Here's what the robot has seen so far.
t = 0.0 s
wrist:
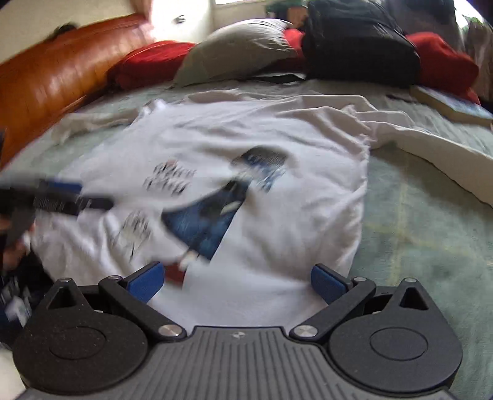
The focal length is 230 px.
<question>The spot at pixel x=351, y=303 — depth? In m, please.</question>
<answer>0.069 m</answer>
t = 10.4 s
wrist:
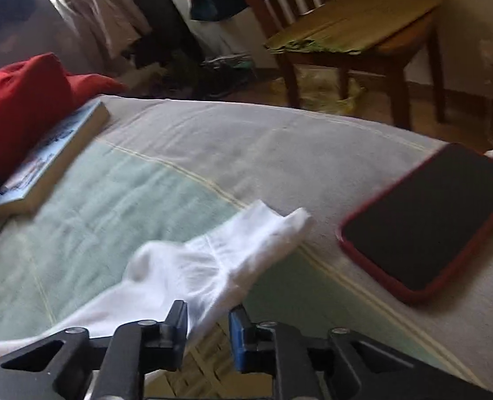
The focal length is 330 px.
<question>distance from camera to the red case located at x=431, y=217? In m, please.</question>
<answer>0.183 m</answer>
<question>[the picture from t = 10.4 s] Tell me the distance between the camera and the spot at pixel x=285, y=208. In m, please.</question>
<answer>0.235 m</answer>
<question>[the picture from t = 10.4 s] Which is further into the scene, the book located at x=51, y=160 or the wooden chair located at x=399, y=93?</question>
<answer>the wooden chair</answer>
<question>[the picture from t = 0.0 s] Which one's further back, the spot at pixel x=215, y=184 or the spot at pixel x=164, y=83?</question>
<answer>the spot at pixel x=164, y=83</answer>
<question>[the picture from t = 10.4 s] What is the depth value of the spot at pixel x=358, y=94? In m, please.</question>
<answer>1.209 m</answer>
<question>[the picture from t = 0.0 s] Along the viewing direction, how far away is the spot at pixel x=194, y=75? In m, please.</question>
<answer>0.681 m</answer>
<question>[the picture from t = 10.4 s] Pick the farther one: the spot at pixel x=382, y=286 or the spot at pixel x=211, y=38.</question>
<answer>the spot at pixel x=211, y=38</answer>
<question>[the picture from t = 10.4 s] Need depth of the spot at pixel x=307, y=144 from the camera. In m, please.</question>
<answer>0.292 m</answer>
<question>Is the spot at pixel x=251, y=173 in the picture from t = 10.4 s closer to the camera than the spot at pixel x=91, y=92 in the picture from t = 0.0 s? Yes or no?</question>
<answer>yes</answer>
